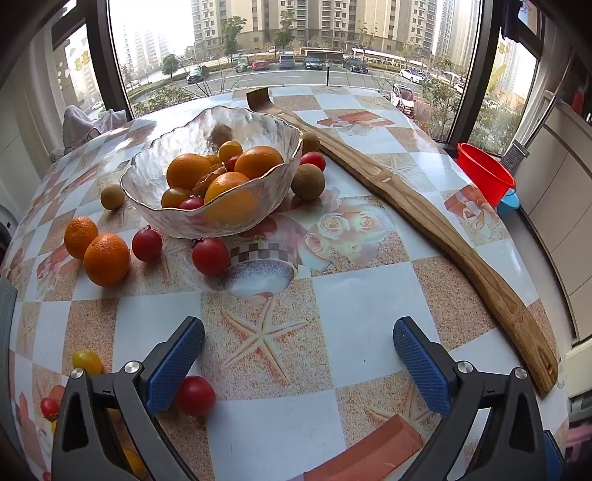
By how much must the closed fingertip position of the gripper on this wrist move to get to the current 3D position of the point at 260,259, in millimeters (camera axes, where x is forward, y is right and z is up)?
(8, -23, 31)

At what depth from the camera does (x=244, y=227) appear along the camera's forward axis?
0.131 metres

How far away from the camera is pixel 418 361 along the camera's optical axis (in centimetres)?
8.0

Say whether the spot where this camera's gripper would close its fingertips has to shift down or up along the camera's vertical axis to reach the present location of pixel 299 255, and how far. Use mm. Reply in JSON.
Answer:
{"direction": "up", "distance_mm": 33}

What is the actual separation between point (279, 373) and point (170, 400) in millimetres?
54

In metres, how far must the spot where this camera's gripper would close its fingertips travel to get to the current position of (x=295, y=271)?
0.024

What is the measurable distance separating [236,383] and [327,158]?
19.4cm

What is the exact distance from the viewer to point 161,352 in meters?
0.074

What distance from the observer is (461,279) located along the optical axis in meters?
0.127

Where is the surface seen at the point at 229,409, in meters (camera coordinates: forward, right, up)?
(0.089, -0.033, -0.076)

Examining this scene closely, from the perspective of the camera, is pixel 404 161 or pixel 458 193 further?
pixel 404 161

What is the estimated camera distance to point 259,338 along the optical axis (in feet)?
0.362

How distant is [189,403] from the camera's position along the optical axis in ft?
0.251

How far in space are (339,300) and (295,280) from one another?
2.8cm

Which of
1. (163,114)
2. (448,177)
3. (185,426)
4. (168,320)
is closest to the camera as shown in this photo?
(185,426)

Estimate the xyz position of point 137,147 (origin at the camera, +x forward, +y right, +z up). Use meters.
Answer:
(0.246, -0.236, 0.154)

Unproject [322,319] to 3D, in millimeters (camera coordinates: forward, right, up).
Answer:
(116, 12, -35)

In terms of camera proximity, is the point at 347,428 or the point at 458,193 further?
the point at 458,193

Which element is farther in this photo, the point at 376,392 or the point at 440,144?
the point at 440,144

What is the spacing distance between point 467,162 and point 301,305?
3.331 ft

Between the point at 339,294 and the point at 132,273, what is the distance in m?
0.141

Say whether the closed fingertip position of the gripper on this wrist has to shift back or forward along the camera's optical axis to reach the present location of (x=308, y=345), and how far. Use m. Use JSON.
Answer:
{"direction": "back", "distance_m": 0.022}

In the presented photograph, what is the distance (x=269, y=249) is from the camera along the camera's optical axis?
0.142 m

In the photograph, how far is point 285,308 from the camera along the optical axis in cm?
12.0

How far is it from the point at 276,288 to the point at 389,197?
0.106m

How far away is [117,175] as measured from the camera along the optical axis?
20.8cm

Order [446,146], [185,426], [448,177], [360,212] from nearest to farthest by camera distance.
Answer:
[185,426] < [360,212] < [448,177] < [446,146]
